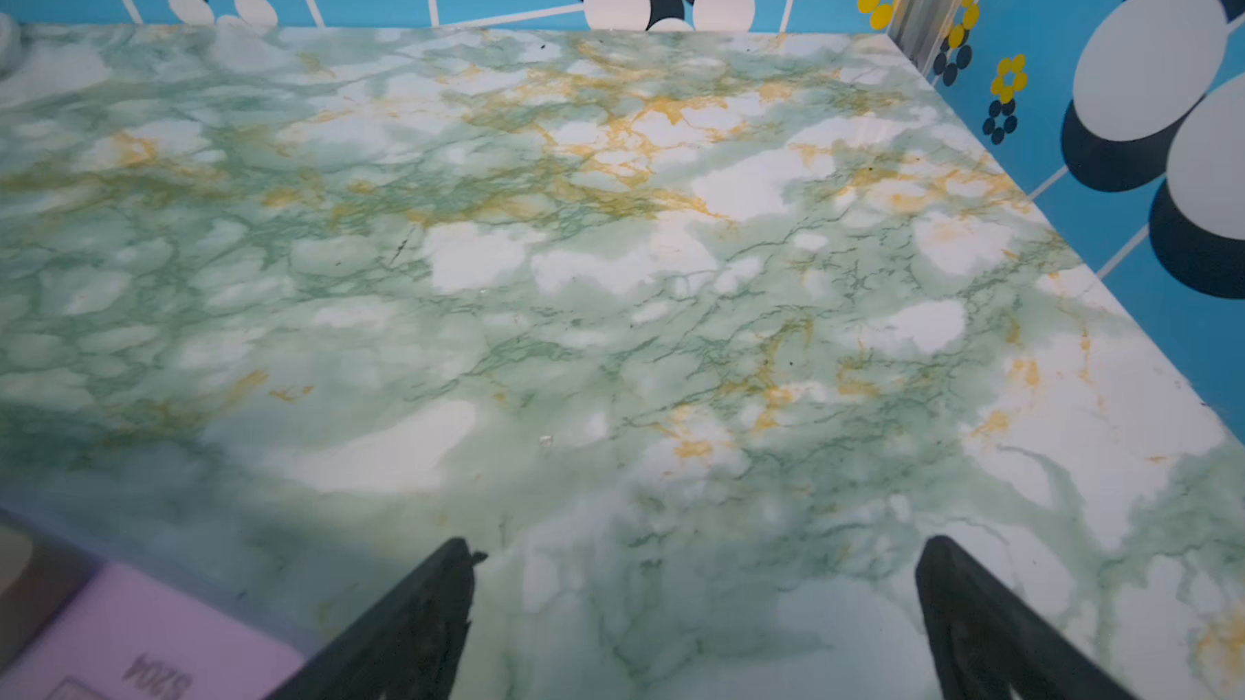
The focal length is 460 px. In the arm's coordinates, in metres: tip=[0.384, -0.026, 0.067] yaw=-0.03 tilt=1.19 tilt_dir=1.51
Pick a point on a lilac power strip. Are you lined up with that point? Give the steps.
Lilac power strip: pixel (143, 648)
Going straight down, the gripper lands at: (672, 608)
Gap right in the image ≈ -0.107 m
Gap up in the image ≈ -0.013 m
Image right, in the arm's axes = (cos(yaw), sin(yaw)) = (cos(-0.03), sin(-0.03)) = (1.000, -0.030)
Image up, in the arm's axes = (-sin(yaw), cos(yaw)) = (0.030, 1.000)
Move = gap right × image right + gap up × image up = -0.107 × (1.000, -0.030) + (-0.013) × (0.030, 1.000) = (-0.107, -0.010) m
New position = tip + move = (0.384, -0.026) + (-0.107, -0.010) = (0.277, -0.036) m
Distance to move = √((-0.107)² + (-0.010)²) = 0.107 m
Lined up (within 0.02 m)? 0.107 ≥ 0.02, so no
